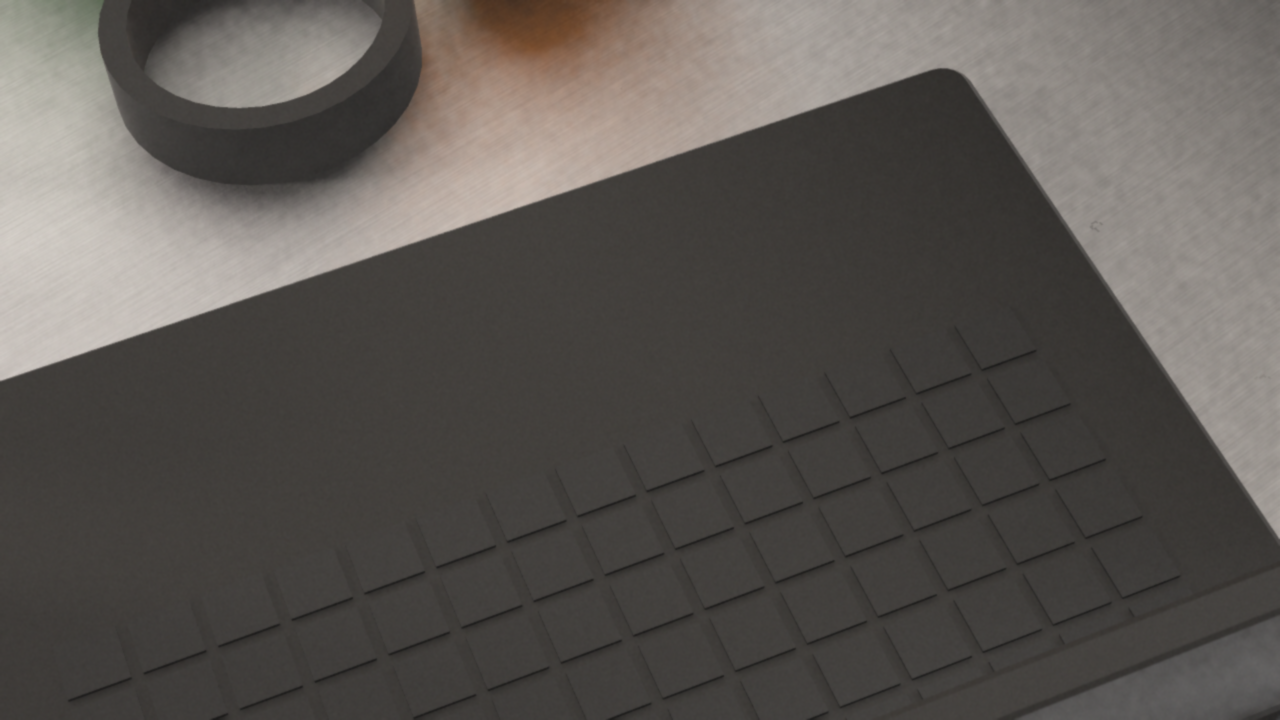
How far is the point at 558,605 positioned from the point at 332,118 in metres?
0.17

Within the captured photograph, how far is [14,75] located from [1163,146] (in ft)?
1.12

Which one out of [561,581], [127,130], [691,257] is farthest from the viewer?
[127,130]

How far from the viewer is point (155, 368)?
0.66 metres

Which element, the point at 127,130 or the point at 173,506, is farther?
the point at 127,130

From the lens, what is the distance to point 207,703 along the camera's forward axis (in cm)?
59.7

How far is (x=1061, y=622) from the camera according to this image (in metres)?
0.60

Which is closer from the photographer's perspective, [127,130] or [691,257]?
[691,257]

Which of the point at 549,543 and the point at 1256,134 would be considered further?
the point at 1256,134

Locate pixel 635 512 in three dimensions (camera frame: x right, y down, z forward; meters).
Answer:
(-0.001, 0.039, 0.625)

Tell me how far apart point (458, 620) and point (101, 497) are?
0.10 m

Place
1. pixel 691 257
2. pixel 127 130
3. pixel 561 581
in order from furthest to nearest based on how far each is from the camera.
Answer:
1. pixel 127 130
2. pixel 691 257
3. pixel 561 581

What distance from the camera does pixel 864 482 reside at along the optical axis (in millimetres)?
628

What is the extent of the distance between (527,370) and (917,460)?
0.11 meters

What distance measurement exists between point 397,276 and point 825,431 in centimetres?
12.7

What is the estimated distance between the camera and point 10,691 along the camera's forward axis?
23.72 inches

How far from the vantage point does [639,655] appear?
1.972ft

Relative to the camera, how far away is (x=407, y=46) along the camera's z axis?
717mm

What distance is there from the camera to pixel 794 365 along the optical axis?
65.1 cm

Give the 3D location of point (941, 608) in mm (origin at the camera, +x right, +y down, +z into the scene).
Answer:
(74, 61, 604)

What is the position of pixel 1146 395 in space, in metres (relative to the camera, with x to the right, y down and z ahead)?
(0.132, 0.009, 0.641)

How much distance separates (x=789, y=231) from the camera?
679 mm

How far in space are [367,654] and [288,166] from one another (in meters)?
0.17
